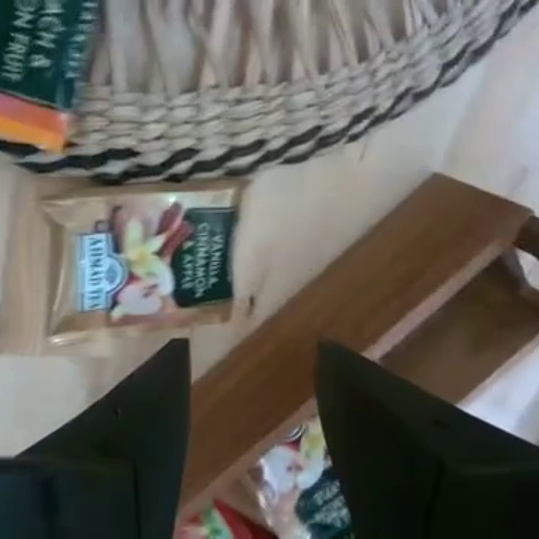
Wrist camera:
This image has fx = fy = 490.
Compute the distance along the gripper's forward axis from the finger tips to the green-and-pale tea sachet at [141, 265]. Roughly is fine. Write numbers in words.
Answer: Seven centimetres
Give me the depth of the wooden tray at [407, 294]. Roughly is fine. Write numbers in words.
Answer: Eighteen centimetres
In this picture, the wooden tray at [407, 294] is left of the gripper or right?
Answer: Right
